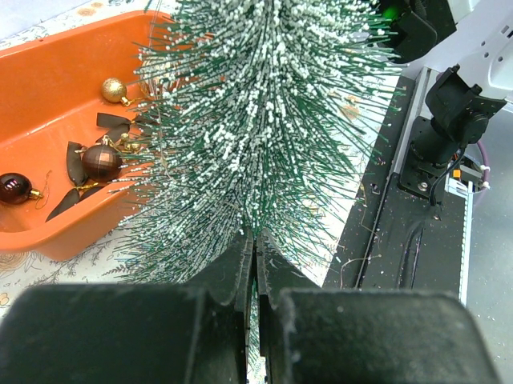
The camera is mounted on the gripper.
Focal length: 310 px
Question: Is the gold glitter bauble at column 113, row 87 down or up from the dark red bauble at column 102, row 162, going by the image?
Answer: Up.

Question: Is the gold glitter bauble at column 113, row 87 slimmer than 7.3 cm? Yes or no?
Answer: Yes.

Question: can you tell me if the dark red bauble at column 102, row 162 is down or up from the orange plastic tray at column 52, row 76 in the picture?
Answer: Down.

